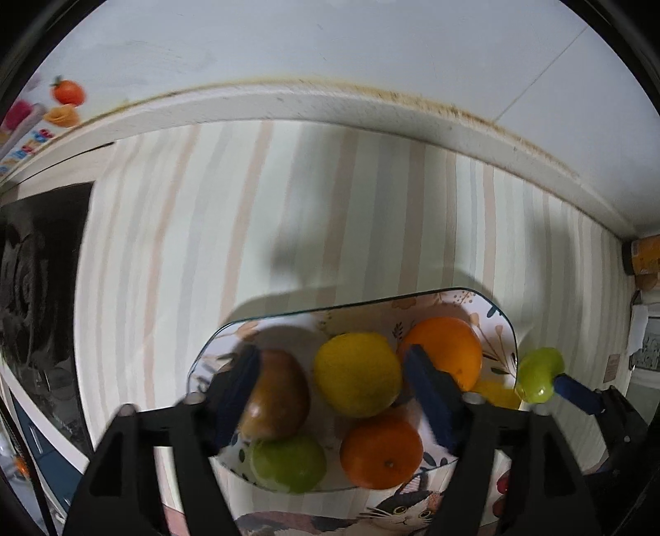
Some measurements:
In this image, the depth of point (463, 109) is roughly 6.4 inches.
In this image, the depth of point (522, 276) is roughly 8.1 inches.
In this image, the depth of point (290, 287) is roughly 7.8 inches.
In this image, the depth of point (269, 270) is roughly 7.8 inches.
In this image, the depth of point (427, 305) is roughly 7.0 inches.
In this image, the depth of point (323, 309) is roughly 6.7 inches.
